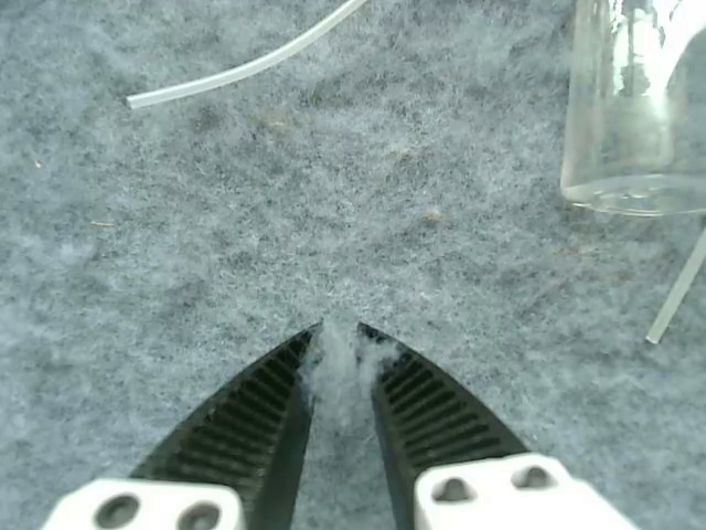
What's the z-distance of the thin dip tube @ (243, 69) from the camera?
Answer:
14.5 centimeters
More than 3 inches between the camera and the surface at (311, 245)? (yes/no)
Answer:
yes
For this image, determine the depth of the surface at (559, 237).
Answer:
13.8 centimeters
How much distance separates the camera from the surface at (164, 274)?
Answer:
14.1 centimeters
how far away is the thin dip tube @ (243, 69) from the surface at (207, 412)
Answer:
9.8 centimeters
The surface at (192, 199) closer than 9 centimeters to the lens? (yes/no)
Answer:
no
